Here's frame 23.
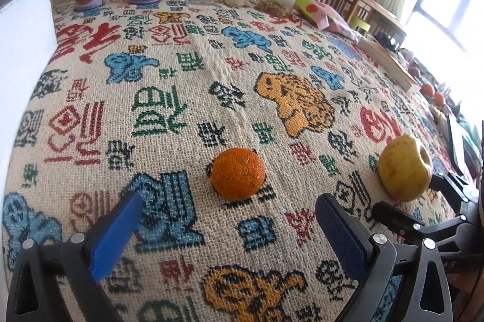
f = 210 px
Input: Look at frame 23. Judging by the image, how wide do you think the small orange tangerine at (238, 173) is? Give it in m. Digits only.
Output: 0.033
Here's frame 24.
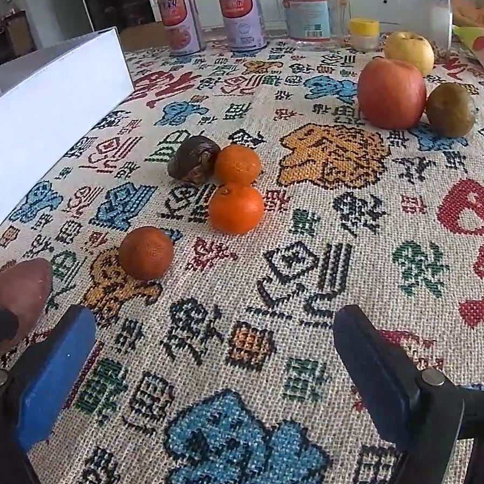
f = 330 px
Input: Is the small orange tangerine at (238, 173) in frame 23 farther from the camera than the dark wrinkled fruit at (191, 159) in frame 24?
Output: No.
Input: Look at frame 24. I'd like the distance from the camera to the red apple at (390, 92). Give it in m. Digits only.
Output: 0.230
